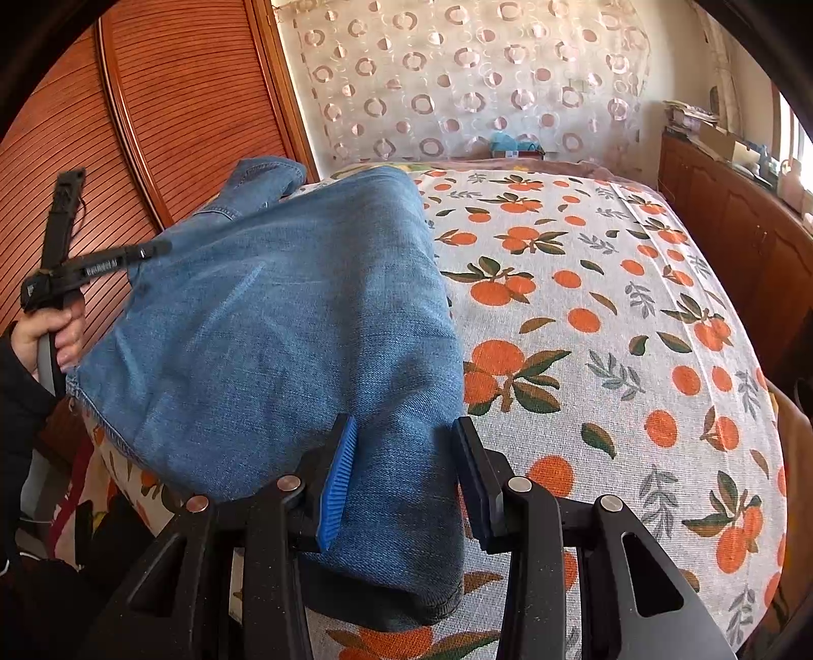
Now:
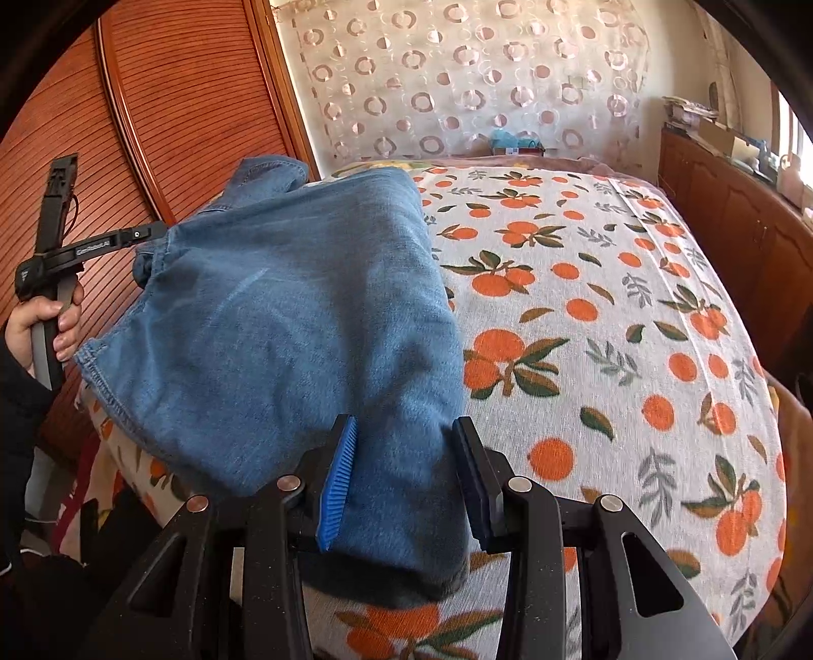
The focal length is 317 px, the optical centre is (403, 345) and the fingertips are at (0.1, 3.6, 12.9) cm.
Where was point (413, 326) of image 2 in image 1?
[413, 339]
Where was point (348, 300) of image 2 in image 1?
[345, 305]
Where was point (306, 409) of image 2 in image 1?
[299, 422]
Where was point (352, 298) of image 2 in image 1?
[349, 304]
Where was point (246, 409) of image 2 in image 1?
[236, 421]
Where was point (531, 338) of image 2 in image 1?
[531, 350]
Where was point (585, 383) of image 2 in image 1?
[587, 398]
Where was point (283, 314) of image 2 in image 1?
[277, 322]
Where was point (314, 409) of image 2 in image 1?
[307, 422]
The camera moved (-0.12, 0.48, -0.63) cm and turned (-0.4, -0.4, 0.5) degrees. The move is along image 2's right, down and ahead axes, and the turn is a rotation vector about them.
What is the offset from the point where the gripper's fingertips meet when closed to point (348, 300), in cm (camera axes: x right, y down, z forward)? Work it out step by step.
Match in image 1: (345, 305)
Lens distortion: small
Corrected for the turn = (345, 305) rotated by (0.4, 0.4, -0.5) degrees = (347, 303)
Disparity in y = 303 − 300 = 3 px, too small to triangulate
Depth by eye ≈ 17.5 cm
Right of the camera = (x − centre x) × depth / focal length = (348 − 403) × 17.5 / 317 = -3.0 cm
Down from the camera = (y − centre y) × depth / focal length = (300 − 345) × 17.5 / 317 = -2.5 cm
Offset = (right, down, depth) − fingertips = (-3.0, -2.5, 17.5) − (0.1, 3.6, 12.9) = (-3.1, -6.1, 4.6) cm
Between the fingers? no
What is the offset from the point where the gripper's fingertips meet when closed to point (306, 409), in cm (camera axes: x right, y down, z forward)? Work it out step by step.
Match in image 1: (299, 422)
Lens distortion: too large to triangulate
Depth by eye ≈ 13.4 cm
Right of the camera ≈ -4.3 cm
Down from the camera ≈ 2.8 cm
Offset = (right, down, depth) − fingertips = (-4.3, 2.8, 13.4) − (0.1, 3.6, 12.9) = (-4.4, -0.8, 0.5) cm
Between the fingers? maybe
